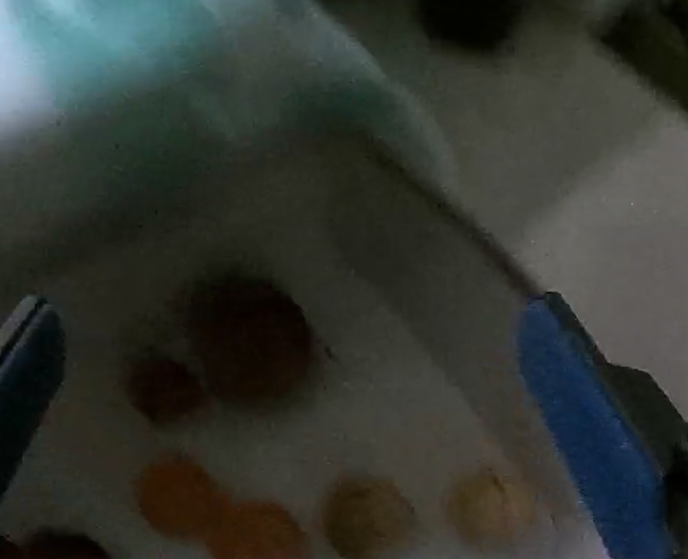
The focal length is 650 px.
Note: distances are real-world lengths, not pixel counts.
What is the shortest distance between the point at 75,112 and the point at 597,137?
1028 mm

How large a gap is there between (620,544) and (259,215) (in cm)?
27.0

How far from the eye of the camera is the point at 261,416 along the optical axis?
361mm

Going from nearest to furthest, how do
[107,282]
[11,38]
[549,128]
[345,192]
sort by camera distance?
[11,38], [107,282], [345,192], [549,128]

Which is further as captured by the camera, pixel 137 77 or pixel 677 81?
pixel 677 81

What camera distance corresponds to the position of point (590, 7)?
3.656 ft

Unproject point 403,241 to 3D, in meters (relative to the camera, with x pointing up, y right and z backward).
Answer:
(0.019, 0.029, -0.323)

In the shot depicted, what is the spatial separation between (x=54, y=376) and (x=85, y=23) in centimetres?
11.5

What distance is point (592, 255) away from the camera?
93.3 centimetres

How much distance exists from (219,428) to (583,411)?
0.944 feet

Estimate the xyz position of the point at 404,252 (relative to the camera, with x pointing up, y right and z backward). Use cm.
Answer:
(1.3, 3.0, -32.6)

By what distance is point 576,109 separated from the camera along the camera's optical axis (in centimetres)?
106.2

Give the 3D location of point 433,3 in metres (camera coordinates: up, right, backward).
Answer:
(0.466, 0.161, -1.038)

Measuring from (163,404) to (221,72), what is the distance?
0.22 m

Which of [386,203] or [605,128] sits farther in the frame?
[605,128]

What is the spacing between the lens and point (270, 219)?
33.6cm

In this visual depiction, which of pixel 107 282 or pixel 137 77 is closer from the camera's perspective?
pixel 137 77

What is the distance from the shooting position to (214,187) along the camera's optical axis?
289 mm

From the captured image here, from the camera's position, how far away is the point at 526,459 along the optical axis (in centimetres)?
32.2

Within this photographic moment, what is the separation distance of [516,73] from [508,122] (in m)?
0.12

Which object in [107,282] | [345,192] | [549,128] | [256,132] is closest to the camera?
[256,132]

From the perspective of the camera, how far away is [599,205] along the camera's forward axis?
0.97 m

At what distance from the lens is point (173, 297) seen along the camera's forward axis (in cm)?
34.2
